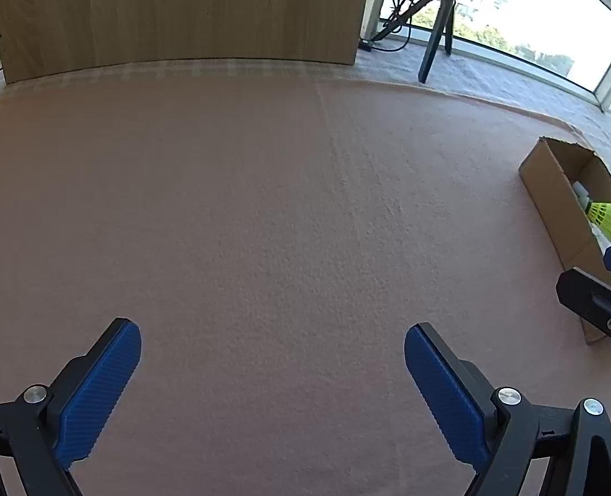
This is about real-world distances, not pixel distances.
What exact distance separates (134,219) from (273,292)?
0.432ft

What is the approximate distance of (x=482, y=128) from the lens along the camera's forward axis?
42.9cm

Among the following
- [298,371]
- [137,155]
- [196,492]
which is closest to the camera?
[196,492]

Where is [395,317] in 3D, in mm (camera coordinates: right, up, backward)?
(71, -55, -258)

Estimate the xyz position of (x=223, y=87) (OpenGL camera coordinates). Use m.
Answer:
(-0.097, 0.193, -0.370)

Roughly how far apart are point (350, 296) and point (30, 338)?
0.825ft

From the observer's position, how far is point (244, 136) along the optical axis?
33.1cm

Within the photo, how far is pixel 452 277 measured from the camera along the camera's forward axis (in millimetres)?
287

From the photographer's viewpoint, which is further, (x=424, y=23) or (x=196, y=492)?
(x=424, y=23)

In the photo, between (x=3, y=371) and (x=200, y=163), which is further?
(x=200, y=163)

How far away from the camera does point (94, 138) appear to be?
11.69 inches

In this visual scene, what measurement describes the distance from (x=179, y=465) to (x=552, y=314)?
1.178 feet

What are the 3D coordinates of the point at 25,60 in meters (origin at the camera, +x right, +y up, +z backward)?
(-0.399, 0.266, -0.312)

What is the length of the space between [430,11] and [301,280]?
0.61 m

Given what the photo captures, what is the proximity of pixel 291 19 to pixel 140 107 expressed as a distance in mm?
232

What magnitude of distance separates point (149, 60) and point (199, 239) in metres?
0.30

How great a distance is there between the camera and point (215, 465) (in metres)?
0.18

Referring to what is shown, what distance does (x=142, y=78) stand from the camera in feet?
1.18

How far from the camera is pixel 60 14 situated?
0.935ft

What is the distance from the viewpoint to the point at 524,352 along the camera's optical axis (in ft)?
0.85

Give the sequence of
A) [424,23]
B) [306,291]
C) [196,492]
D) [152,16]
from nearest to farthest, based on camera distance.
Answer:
[196,492]
[306,291]
[152,16]
[424,23]

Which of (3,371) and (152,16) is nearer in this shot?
(3,371)

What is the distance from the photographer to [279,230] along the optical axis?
0.28 meters
